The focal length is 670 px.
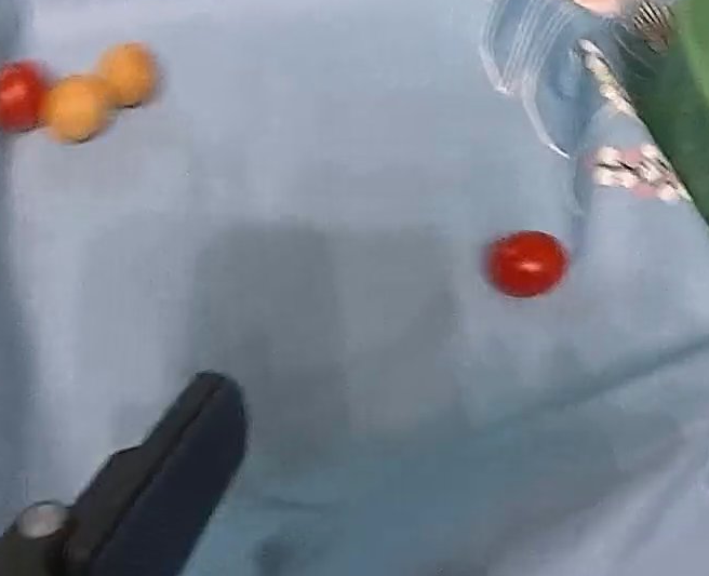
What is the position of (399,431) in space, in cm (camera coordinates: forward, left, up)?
(22.4, -1.4, -4.9)

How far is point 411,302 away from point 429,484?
73 mm

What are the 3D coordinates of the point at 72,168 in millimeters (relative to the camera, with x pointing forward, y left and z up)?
(250, 117, 43)

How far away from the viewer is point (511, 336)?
0.804 feet

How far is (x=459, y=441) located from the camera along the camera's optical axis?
221mm

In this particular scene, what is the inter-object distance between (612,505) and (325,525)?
0.299 feet

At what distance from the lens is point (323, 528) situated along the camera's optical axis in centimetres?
19.5

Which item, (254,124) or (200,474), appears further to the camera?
(254,124)

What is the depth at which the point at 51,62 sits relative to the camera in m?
0.27

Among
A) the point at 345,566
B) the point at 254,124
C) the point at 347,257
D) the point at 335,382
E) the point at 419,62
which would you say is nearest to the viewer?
the point at 345,566

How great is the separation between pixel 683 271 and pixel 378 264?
0.394ft

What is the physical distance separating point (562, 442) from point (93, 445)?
15.2 centimetres

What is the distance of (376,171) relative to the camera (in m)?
0.27

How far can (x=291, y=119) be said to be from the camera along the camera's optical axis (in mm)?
279

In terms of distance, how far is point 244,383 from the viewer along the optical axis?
0.23 m

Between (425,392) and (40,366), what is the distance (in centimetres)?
13.6

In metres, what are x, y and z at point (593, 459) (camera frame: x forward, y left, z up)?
(0.193, -0.072, -0.055)

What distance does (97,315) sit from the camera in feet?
0.74

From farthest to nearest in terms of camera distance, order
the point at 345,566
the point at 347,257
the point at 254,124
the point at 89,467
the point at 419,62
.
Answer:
the point at 419,62 > the point at 254,124 > the point at 347,257 > the point at 89,467 > the point at 345,566

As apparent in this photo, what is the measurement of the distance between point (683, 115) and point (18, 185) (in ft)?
0.89

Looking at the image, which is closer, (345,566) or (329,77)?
(345,566)

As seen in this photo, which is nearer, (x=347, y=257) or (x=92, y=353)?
(x=92, y=353)

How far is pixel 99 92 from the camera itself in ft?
0.82
